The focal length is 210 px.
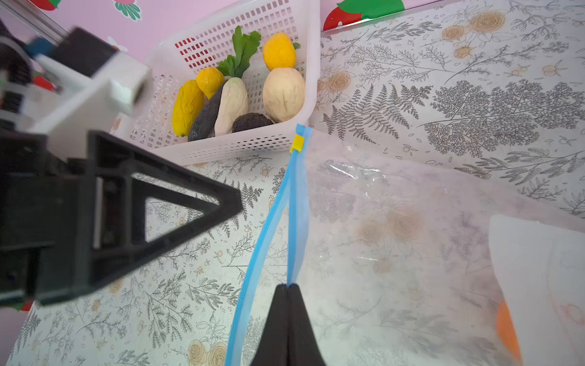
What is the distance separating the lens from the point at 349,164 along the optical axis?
0.30 metres

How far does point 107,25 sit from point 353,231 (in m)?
0.71

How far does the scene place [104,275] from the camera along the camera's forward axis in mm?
86

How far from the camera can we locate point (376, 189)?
0.28 meters

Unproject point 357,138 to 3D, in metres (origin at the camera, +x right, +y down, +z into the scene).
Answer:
(0.096, -0.062, 0.311)

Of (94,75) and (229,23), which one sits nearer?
(94,75)

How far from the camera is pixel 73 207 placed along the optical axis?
0.08 metres

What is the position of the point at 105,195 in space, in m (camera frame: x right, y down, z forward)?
(-0.087, 0.005, 0.095)

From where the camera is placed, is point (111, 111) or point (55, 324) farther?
point (55, 324)

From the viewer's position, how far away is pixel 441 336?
21.0 cm

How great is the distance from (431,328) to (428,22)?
16.04 inches

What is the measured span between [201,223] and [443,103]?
12.98 inches

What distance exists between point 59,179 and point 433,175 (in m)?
0.32

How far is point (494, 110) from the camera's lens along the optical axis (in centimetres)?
26.0

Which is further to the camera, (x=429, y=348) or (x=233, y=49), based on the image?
(x=233, y=49)

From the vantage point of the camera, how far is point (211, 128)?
39.6cm

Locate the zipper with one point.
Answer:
[300, 207]

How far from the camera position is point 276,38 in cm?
34.2
